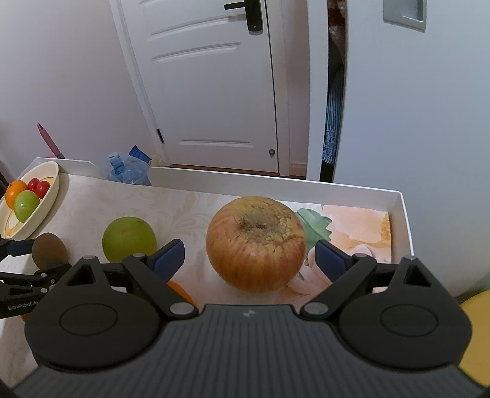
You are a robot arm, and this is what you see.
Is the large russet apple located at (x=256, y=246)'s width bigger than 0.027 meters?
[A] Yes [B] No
[A] Yes
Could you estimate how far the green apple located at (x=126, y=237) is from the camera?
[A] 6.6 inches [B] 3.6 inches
[A] 6.6 inches
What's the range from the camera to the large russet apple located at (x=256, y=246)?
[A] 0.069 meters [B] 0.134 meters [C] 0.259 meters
[B] 0.134 meters
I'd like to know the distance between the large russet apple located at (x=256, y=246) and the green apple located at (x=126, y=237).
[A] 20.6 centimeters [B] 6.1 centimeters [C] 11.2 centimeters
[C] 11.2 centimeters
